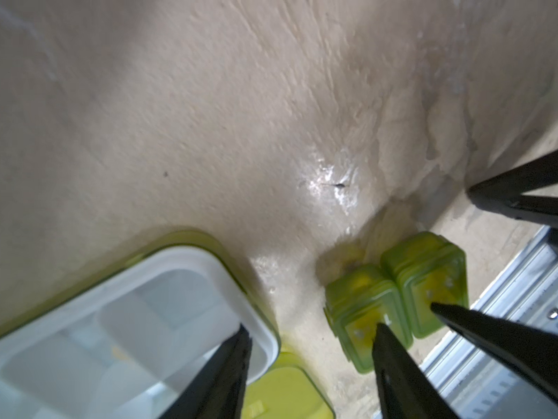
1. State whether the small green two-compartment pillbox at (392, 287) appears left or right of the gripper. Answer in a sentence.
To reach the small green two-compartment pillbox at (392, 287), the hand has to go right.
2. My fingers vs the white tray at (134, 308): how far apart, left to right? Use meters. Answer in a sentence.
Taken left-right from the claw, the white tray at (134, 308) is located 0.064 meters to the left.
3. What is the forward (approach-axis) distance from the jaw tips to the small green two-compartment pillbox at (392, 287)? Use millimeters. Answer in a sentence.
In the gripper's forward direction, the gap from the tips to the small green two-compartment pillbox at (392, 287) measures 7 millimeters.
